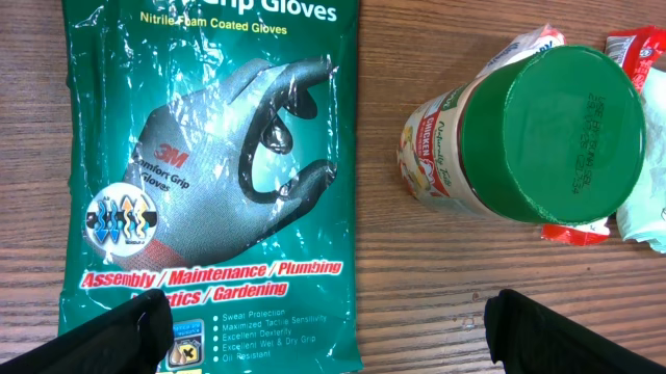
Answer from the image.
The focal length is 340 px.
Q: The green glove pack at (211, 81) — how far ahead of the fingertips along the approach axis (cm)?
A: 9.0
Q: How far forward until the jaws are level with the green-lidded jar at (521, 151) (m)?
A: 0.040
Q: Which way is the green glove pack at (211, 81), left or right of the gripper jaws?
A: left
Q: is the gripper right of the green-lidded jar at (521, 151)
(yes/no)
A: No.
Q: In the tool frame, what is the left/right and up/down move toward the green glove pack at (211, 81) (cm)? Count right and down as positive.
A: -5.6, -4.8
